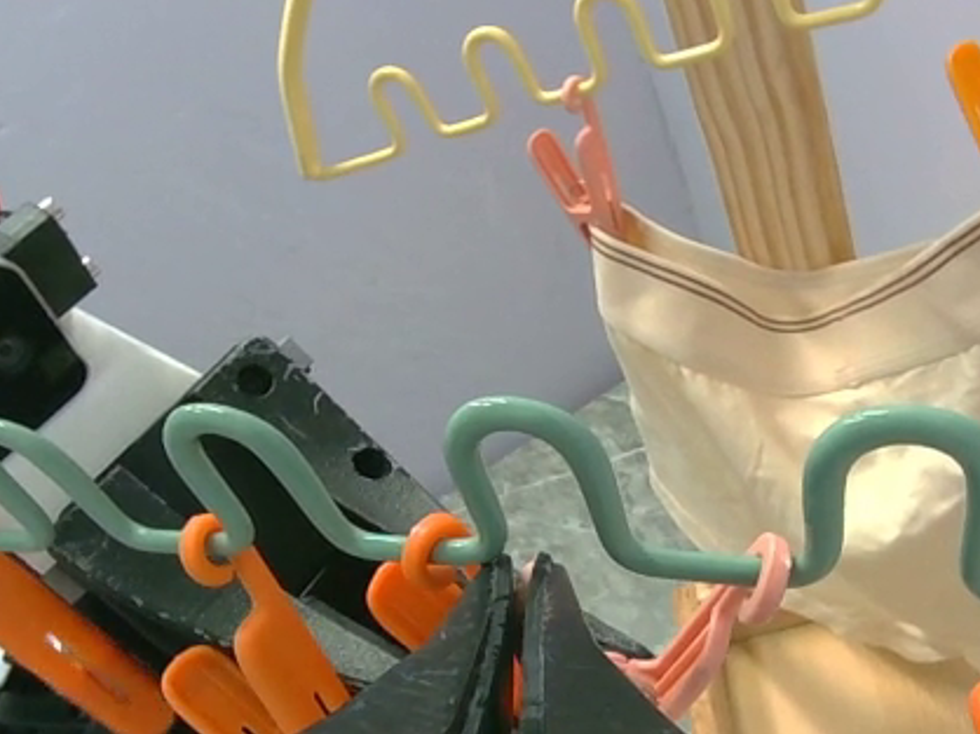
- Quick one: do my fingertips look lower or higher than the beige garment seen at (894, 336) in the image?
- lower
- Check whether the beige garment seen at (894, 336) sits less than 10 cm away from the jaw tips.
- no
